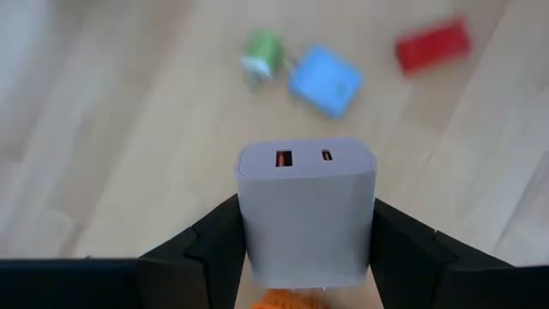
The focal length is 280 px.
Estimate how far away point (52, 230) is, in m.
0.29
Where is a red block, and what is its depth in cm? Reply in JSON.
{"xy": [433, 43], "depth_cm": 25.7}
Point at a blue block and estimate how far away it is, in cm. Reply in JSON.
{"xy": [326, 79], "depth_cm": 25.1}
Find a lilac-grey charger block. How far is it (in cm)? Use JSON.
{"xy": [306, 214], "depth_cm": 8.0}
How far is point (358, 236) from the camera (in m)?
0.08
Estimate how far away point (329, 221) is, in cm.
8.1
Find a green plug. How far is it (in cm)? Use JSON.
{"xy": [261, 56], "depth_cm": 25.0}
